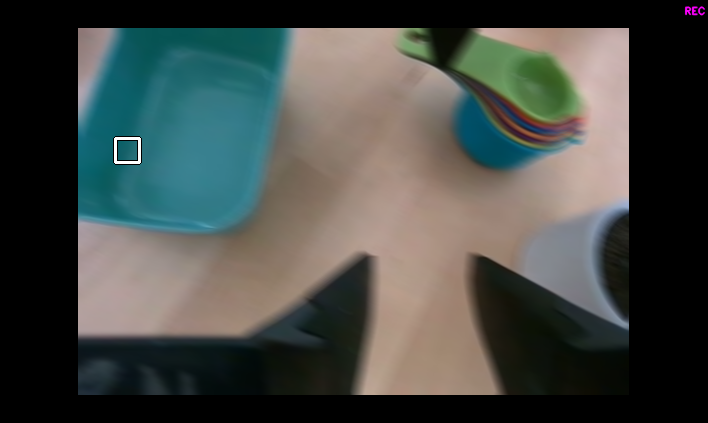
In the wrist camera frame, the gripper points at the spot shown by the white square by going up.
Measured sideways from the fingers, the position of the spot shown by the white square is 18 centimetres to the left.
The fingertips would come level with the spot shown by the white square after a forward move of 11 centimetres.
